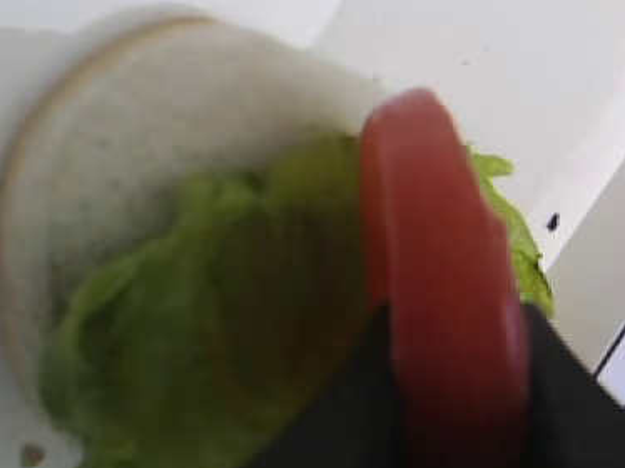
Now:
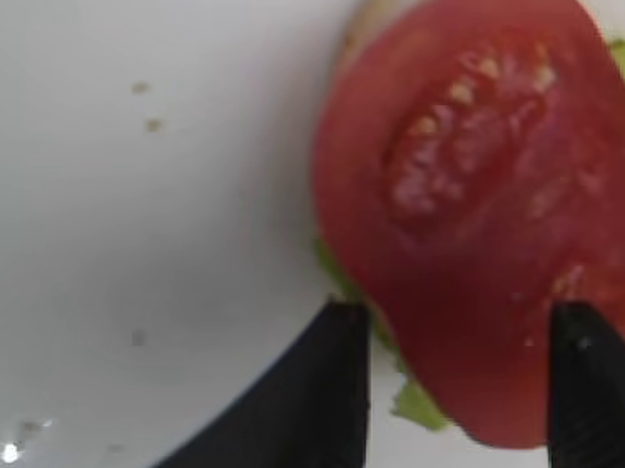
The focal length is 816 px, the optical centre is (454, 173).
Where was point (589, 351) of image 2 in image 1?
on the gripper
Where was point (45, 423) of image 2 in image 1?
out of view
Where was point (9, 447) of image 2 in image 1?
out of view
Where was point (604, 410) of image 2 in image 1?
on the gripper
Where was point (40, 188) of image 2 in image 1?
out of view
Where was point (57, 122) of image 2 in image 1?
out of view
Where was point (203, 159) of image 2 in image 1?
out of view
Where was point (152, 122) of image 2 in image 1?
out of view
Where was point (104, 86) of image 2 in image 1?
out of view
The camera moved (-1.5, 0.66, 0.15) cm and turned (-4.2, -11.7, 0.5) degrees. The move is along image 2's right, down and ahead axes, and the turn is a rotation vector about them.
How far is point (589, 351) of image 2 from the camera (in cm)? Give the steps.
Same point in image 1: it moves with the camera, so can't triangulate
Depth ≈ 9.8 cm
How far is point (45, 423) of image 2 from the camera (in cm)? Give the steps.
Same point in image 1: out of view, so can't triangulate
Depth ≈ 15.2 cm
